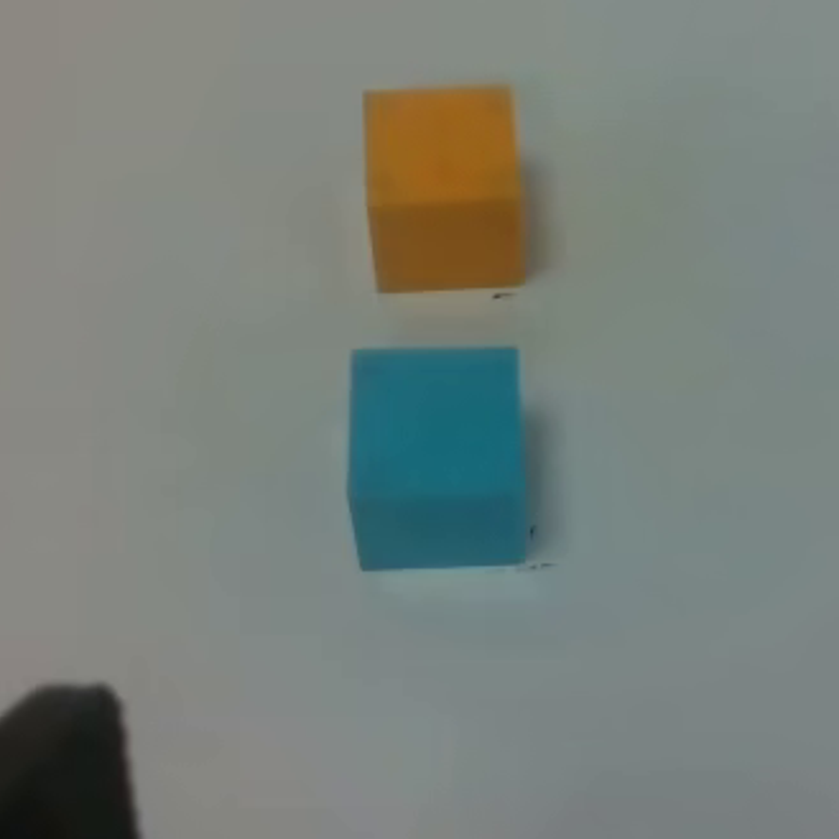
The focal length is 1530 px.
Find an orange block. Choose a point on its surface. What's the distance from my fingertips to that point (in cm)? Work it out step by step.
Where the fingertips would meet: pixel (620, 753), depth ≈ 12.0 cm
Orange block: pixel (445, 159), depth ≈ 41.3 cm
Ahead = object depth − fingertip depth = 41.3 − 12.0 = 29.3 cm
Right of the fingertips ≈ -3.6 cm
Down from the fingertips ≈ -8.4 cm
Straight-line distance = √(ahead² + right² + down²) = √(29.3² + (-3.6)² + (-8.4)²) = 30.7 cm
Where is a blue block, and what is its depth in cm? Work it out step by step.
Position in the image: (439, 445)
Edge pixels: (437, 350), (437, 567)
Size in the image = 567 − 350 = 217 px
Physical size ≈ 5.4 cm
Depth = focal length × physical size / size in the image = 1530 × 5.4 / 217 = 38.1 cm
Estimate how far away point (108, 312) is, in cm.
43.5
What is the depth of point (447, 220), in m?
0.413
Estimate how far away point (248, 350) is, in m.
0.426
